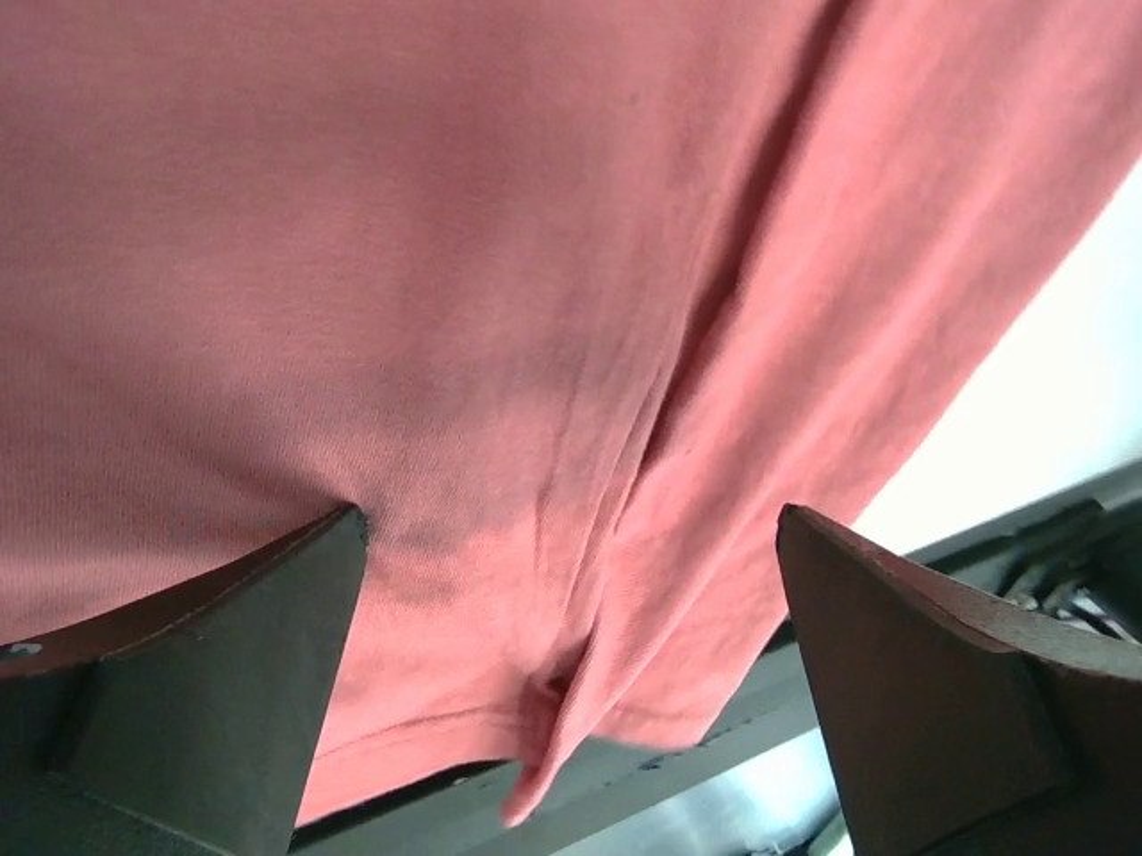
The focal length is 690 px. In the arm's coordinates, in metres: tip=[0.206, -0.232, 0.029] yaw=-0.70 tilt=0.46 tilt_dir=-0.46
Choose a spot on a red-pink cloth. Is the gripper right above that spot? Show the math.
Red-pink cloth: pixel (568, 286)
Where the gripper would land: (555, 524)
Gap right in the image ≈ 0.004 m
Gap up in the image ≈ 0.057 m
Image right, in the arm's axes = (cos(yaw), sin(yaw)) = (cos(-0.70), sin(-0.70)) = (0.765, -0.644)
Image up, in the arm's axes = (-sin(yaw), cos(yaw)) = (0.644, 0.765)
Move = gap right · image right + gap up · image up = 0.004 · (0.765, -0.644) + 0.057 · (0.644, 0.765) = (0.040, 0.041) m
New position = tip + move = (0.206, -0.232) + (0.040, 0.041) = (0.246, -0.191) m
Distance to move = √(0.040² + 0.041²) = 0.057 m
Lined up (within 0.02 m)? 0.057 ≥ 0.02, so no
